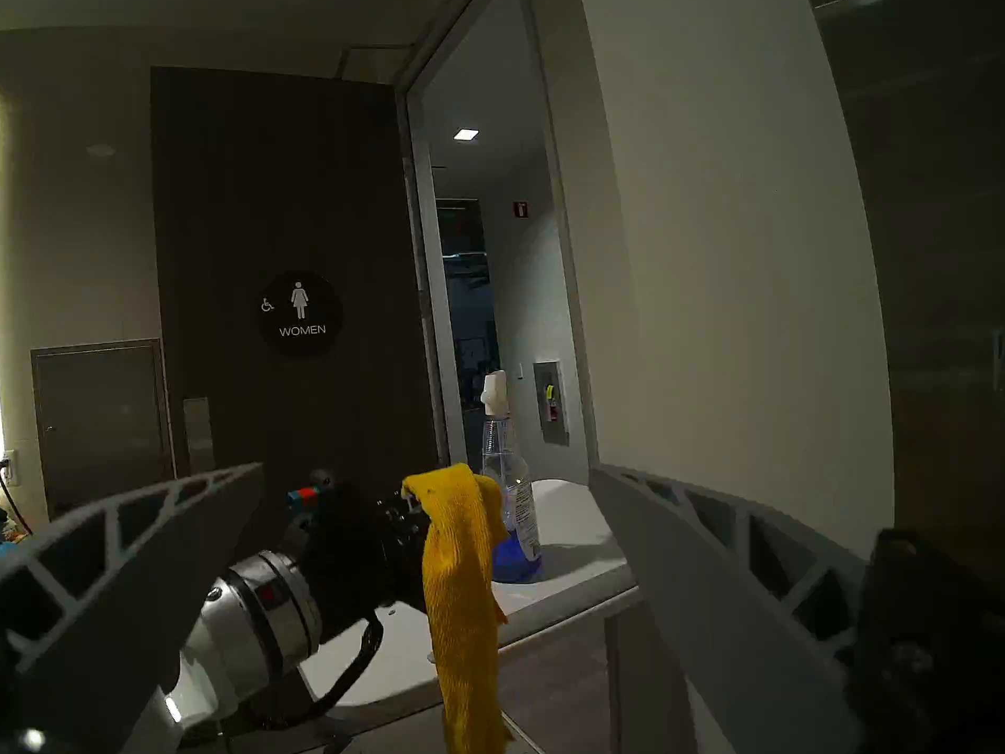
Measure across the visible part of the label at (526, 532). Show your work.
Actual size ≈ 10.4 cm
Edges: (520, 484), (530, 561)
Size in pixels = √((530 - 520)² + (561 - 484)²) = 78 px
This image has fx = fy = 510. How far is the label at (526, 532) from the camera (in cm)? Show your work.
Distance from the camera = focal length · actual size / size in pixels = 510 · 10.4 / 78 = 68.0 cm
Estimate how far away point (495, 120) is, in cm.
314.6
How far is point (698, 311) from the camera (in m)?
0.53
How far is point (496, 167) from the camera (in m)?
3.85
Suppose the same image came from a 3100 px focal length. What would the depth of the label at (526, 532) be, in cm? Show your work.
Distance from the camera = focal length · actual size / size in pixels = 3100 · 10.4 / 78 = 413.3 cm
